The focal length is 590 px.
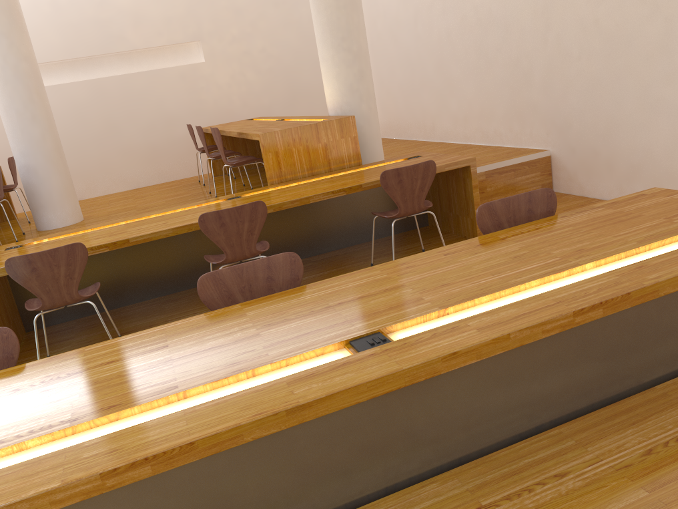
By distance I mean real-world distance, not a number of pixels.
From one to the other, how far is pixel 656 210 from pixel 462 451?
4.28 feet

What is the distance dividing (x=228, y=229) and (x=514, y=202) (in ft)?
5.21

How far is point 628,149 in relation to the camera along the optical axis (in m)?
4.40

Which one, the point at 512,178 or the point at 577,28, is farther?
the point at 512,178

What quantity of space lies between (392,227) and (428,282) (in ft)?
6.05

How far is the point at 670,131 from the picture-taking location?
13.2ft

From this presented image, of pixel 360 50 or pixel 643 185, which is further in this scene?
pixel 360 50

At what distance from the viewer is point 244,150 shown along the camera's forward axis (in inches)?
291

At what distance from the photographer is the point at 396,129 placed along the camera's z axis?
26.2ft

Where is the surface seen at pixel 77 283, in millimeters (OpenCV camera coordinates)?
(-1370, 152, 3096)

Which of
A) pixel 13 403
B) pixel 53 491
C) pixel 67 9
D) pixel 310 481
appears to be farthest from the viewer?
pixel 67 9

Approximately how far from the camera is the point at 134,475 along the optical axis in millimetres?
1202

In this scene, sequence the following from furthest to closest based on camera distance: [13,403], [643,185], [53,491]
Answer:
[643,185], [13,403], [53,491]

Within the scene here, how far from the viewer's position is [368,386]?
53.2 inches

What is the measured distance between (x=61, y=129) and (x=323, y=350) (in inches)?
263

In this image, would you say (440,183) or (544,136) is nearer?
(440,183)

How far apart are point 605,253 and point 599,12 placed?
3216 millimetres

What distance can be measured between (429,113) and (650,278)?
5.69 metres

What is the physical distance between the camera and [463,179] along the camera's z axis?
13.8ft

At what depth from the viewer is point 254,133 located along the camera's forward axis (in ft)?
14.6

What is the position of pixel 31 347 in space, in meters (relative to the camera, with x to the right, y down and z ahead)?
(-1.92, 0.58, 3.69)

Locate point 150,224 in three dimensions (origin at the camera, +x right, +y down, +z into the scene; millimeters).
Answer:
(-1175, -189, 3690)

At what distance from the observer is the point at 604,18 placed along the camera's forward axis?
4306 millimetres
